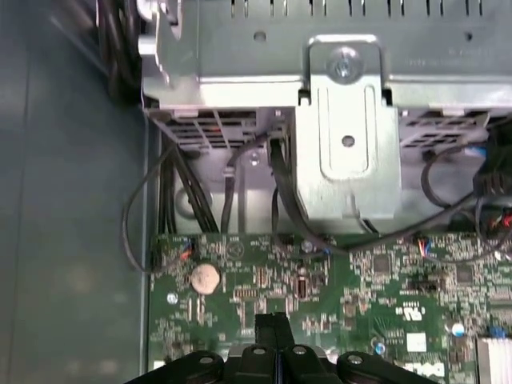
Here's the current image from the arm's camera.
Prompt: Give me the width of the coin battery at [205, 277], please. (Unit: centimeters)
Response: 1.9

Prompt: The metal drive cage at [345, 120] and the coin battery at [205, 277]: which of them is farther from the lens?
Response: coin battery

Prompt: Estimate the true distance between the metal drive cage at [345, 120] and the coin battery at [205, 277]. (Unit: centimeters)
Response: 13.7

